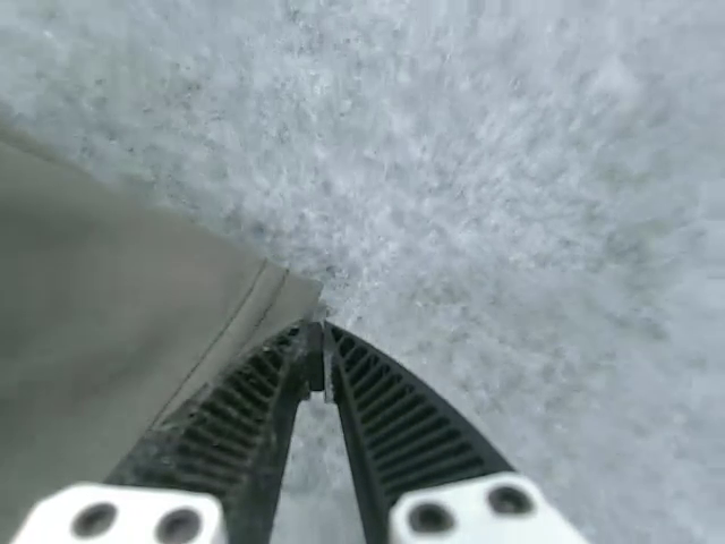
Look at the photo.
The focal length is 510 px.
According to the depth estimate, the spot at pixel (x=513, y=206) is 0.177 m from the camera.
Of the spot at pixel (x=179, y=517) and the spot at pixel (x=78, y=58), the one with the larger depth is the spot at pixel (x=78, y=58).
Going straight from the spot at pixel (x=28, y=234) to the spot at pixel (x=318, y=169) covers 0.086 m.
